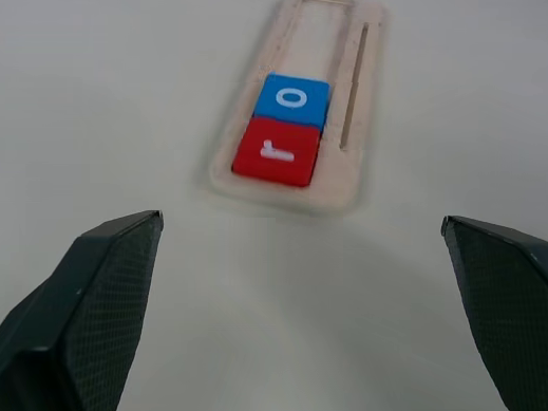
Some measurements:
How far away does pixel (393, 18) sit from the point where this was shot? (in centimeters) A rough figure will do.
The camera depth at pixel (393, 18) is 27 cm.
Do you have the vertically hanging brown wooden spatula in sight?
no
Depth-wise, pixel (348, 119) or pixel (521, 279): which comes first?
Of pixel (348, 119) and pixel (521, 279), the shallower in depth is pixel (521, 279).
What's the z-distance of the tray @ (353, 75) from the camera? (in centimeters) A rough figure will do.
From where the picture was taken, the tray @ (353, 75) is about 23 cm away.
